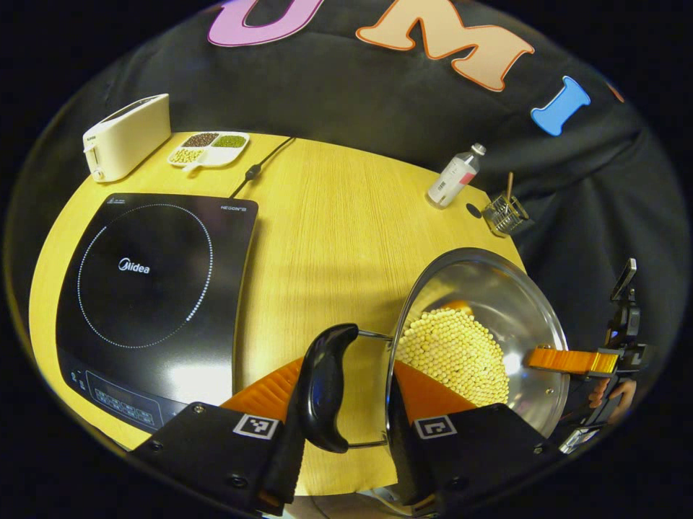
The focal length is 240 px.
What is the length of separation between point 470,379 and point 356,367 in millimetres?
133

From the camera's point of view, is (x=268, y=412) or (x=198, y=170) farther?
(x=198, y=170)

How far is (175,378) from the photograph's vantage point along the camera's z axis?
14.0cm

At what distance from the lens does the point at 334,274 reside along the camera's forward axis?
0.31 metres

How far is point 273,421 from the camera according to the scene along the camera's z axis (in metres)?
0.06

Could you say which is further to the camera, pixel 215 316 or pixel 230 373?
pixel 215 316

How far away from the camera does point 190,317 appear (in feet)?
0.59

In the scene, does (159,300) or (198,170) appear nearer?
(159,300)

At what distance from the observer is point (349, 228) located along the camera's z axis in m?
0.37

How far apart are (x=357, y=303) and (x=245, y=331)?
0.15 m

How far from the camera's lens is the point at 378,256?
1.167 ft

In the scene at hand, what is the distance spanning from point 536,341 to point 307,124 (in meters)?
0.61

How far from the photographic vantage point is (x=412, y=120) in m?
0.42

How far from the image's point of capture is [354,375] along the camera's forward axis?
0.785 feet

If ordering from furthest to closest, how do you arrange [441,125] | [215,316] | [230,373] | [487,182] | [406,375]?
[487,182] > [441,125] > [215,316] > [230,373] > [406,375]

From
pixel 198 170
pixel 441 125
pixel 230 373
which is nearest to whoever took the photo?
pixel 230 373

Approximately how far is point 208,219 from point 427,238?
0.37 metres

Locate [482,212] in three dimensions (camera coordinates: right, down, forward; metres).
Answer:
(0.384, -0.154, 0.560)

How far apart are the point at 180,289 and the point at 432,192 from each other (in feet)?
1.64

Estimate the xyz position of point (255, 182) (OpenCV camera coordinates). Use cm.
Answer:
(-16.0, -15.4, 36.2)

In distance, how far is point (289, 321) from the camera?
0.26 meters

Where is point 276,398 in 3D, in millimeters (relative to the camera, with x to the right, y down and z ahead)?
(-32, 71, 83)

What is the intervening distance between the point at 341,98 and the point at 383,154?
205 mm
